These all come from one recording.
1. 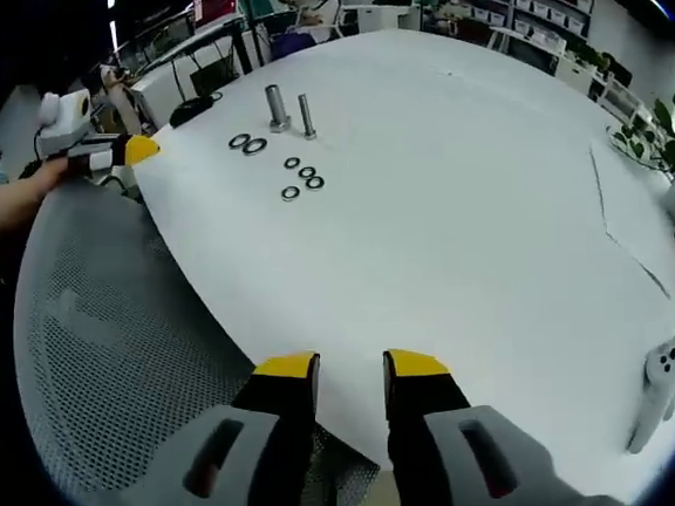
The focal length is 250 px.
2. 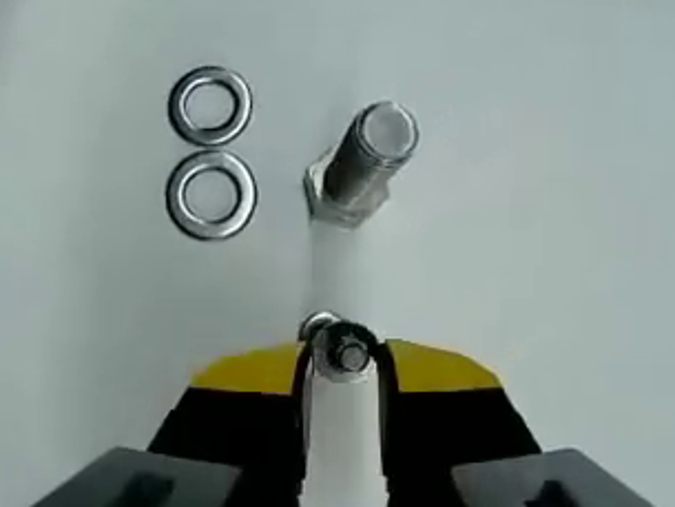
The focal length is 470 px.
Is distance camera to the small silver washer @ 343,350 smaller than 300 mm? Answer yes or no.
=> yes
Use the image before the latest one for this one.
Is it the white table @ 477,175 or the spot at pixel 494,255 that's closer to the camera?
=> the spot at pixel 494,255
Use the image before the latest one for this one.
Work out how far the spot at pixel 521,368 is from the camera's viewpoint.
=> 131 mm
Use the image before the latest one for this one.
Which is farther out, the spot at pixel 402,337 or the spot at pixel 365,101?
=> the spot at pixel 365,101
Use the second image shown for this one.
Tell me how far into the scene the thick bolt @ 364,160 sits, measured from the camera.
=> 127 mm
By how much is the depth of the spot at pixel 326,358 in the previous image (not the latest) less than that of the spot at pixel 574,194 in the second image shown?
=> 49 mm
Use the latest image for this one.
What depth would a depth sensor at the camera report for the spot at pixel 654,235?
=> 216 mm
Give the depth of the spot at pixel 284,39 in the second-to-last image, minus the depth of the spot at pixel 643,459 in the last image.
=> 1295 mm
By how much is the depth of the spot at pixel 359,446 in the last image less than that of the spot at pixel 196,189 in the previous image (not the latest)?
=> 94 mm
